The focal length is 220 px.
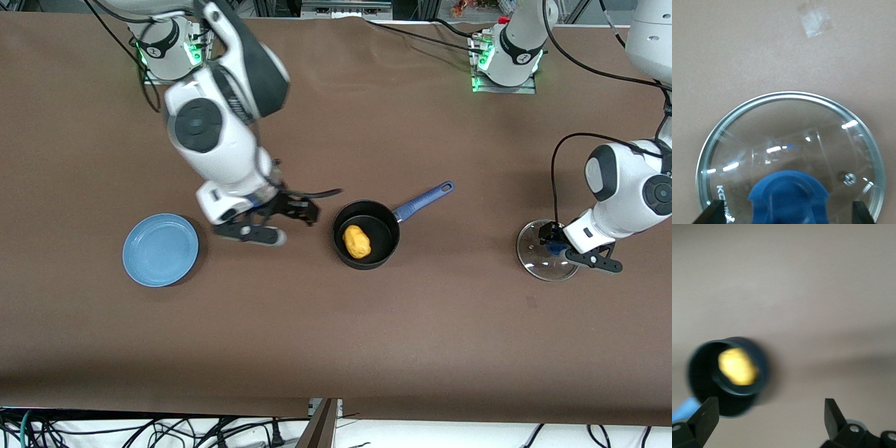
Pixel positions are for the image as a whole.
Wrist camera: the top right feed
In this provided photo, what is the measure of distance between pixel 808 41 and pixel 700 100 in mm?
108

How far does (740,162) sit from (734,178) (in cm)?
1.6

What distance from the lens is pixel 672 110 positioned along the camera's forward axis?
0.204 meters

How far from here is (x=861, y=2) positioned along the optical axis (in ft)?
0.611

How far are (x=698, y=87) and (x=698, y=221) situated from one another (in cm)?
11.6

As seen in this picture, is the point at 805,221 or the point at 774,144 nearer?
the point at 805,221

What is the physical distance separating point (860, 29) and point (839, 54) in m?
0.028

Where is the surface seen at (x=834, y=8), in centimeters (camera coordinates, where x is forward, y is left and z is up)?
(18.8, -4.3, 8.8)

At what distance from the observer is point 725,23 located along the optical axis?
0.195 m

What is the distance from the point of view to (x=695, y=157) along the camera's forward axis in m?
0.206

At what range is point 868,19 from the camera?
0.187 meters

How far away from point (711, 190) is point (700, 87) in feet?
0.309

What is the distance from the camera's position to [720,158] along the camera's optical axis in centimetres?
20.2

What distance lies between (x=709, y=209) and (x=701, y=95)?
10.2cm

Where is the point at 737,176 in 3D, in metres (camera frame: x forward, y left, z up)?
(0.203, 0.042, -0.059)

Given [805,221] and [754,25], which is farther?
[754,25]

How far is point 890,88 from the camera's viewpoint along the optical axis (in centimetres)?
19.0

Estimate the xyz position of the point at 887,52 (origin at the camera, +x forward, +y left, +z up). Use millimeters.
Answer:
(188, -90, 52)

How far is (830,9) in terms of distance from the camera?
0.188 m

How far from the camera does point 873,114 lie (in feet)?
0.632

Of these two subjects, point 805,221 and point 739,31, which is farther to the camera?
point 739,31
